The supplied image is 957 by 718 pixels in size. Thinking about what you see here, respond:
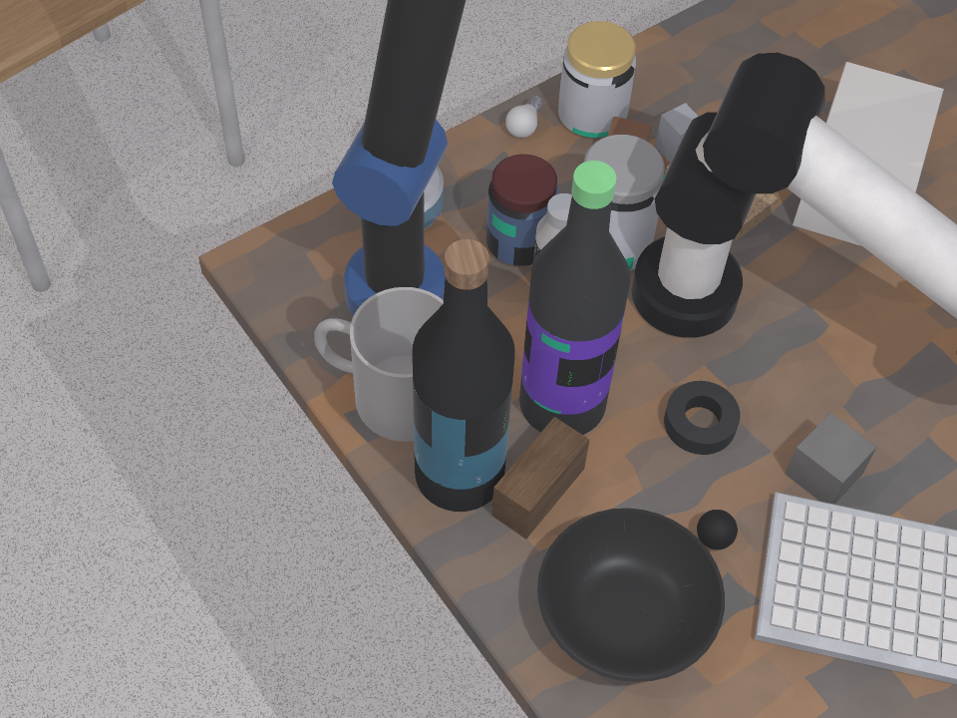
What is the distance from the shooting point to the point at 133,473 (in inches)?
82.80

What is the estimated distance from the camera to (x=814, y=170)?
110.9 cm

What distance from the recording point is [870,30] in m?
1.535

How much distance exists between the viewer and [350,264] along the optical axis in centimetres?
130.9

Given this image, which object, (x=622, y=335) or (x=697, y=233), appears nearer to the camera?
(x=697, y=233)

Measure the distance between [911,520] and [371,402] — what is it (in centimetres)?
46.1

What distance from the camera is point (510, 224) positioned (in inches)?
51.23

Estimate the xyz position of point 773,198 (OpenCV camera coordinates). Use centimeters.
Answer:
(27.7, -15.0, 138.0)

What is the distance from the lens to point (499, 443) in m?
1.151

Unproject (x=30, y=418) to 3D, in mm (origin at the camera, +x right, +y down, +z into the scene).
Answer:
(-656, 87, 2148)

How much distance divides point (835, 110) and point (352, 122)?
1.248 m

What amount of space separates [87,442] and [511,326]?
1.017 m

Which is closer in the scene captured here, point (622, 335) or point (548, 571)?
point (548, 571)

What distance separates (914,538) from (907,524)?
15 mm

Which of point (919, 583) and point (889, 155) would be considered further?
point (889, 155)

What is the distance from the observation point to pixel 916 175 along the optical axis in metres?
1.327

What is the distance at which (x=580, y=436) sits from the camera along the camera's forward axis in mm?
1202

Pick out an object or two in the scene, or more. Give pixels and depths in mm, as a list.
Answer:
- jar [596,78]: 1374 mm
- bowl [631,594]: 1176 mm
